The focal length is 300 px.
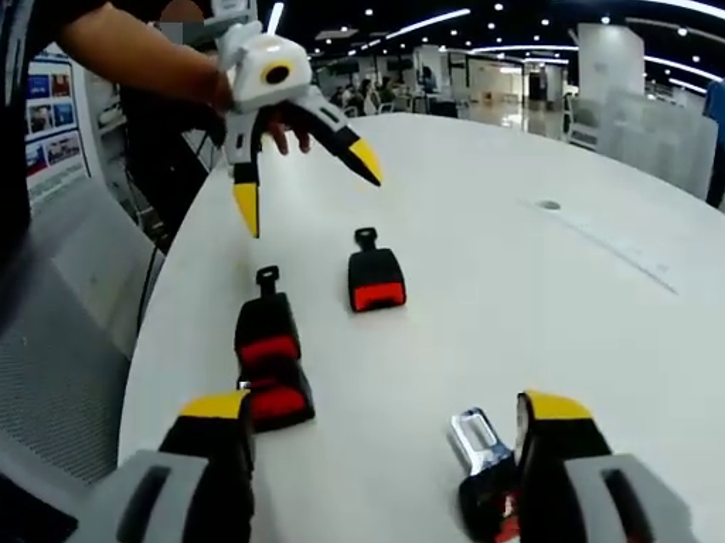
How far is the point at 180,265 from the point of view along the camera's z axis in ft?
1.28

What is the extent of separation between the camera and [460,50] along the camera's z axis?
4634mm

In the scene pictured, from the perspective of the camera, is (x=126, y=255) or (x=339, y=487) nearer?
(x=339, y=487)

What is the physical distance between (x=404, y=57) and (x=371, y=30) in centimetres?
90.9

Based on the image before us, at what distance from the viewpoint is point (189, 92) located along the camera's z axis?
0.27m

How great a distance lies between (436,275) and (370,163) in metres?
0.13

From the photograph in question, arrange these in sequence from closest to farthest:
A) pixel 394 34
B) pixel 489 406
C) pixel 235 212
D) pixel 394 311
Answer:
1. pixel 489 406
2. pixel 394 311
3. pixel 235 212
4. pixel 394 34

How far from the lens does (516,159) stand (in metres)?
0.64

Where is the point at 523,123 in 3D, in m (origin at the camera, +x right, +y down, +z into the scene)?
(2.744, -2.545, 4.158)

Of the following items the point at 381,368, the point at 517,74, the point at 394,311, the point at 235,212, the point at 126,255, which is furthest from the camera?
the point at 517,74

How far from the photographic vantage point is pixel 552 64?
11.905 ft

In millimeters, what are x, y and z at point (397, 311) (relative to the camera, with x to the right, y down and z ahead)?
(31, 36, 263)

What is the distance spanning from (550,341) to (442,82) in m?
6.20

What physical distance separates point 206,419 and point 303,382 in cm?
12.3

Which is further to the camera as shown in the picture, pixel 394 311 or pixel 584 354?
pixel 394 311

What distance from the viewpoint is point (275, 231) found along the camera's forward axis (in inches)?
17.14

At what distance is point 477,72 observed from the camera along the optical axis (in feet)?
14.83

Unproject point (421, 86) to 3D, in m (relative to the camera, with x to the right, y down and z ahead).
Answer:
(1.103, -3.562, 4.908)

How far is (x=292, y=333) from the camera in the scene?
0.715 feet

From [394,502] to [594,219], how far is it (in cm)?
45.7

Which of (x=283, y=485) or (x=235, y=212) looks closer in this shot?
(x=283, y=485)

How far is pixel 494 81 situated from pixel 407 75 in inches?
69.31

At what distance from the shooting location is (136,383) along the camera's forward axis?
212 millimetres
